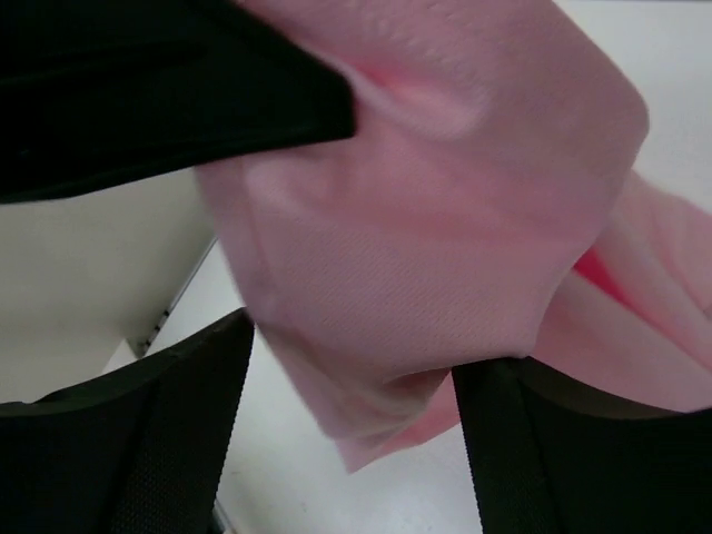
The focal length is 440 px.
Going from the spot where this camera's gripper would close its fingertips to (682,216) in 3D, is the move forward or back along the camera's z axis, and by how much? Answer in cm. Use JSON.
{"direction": "forward", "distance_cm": 19.5}

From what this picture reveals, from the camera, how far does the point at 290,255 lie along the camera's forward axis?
0.11m

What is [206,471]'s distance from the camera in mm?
111

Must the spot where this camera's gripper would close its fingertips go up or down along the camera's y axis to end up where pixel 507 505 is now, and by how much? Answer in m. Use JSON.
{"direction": "down", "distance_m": 0.031}

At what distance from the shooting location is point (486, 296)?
10.4cm

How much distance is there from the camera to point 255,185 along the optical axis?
105 millimetres

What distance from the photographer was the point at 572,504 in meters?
0.07

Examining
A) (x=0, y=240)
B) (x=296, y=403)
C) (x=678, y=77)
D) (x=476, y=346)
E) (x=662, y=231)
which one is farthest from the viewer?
(x=0, y=240)

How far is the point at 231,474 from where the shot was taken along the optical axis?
50.4cm

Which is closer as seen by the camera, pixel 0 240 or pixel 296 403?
pixel 296 403

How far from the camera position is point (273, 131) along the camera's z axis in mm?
98

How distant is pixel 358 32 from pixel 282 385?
18.53 inches

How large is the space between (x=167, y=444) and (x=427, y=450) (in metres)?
0.34

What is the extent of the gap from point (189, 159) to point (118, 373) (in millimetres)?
48

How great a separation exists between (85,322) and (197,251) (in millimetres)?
201

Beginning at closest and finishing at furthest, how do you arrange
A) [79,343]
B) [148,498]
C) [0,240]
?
[148,498]
[0,240]
[79,343]

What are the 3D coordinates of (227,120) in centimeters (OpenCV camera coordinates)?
(-3.1, -3.2, 9.7)

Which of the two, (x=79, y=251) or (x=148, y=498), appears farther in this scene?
(x=79, y=251)

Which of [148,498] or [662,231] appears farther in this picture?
[662,231]

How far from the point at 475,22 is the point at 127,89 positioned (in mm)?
75

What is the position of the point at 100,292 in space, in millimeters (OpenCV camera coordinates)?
(-413, 44, 674)

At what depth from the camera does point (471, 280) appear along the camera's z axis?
0.340 feet

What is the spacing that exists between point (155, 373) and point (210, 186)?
47 millimetres

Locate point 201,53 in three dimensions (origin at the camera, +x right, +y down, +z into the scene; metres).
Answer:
(-0.034, -0.044, 0.090)

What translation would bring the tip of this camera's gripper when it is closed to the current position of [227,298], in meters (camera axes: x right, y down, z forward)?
(-0.191, 0.031, 0.472)

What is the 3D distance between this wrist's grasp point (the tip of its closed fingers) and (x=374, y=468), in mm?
315

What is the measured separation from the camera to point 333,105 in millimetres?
97
